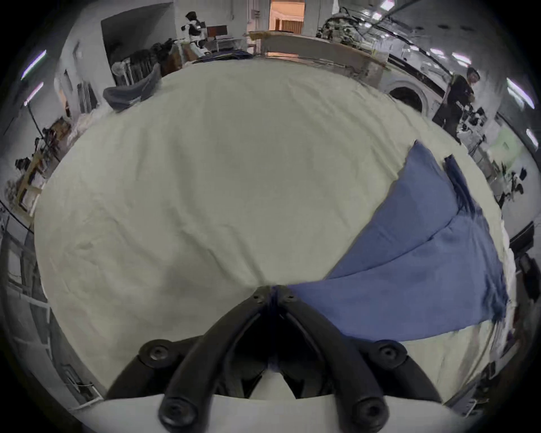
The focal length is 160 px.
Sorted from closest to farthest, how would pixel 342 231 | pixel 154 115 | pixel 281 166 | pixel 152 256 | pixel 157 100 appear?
1. pixel 152 256
2. pixel 342 231
3. pixel 281 166
4. pixel 154 115
5. pixel 157 100

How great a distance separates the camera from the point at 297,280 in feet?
0.377

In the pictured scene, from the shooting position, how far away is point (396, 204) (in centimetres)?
16.4

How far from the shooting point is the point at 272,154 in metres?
0.170

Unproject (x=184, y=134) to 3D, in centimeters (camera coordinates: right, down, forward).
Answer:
(-11.7, -11.2, 18.0)

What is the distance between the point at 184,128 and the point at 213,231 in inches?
6.82

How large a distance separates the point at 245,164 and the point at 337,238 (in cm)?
11.6

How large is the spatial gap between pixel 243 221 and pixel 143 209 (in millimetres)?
105

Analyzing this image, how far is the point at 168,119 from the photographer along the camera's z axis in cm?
20.1

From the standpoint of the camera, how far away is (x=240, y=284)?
0.108m

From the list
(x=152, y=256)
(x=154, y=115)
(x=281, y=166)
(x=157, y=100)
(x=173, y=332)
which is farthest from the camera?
(x=157, y=100)

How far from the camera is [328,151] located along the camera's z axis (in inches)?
7.23

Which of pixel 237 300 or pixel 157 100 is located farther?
pixel 157 100

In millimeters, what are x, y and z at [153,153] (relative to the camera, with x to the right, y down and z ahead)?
(-154, -83, 163)

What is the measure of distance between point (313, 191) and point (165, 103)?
1.147ft

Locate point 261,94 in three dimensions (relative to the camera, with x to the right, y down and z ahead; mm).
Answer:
(-18, -236, 251)

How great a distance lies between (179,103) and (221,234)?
0.295 meters

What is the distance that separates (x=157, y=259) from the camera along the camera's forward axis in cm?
10.8

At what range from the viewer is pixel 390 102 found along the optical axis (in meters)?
0.396

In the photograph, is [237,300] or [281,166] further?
[281,166]

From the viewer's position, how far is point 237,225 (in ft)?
0.425

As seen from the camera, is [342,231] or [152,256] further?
[342,231]

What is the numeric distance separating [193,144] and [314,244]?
17.8 centimetres
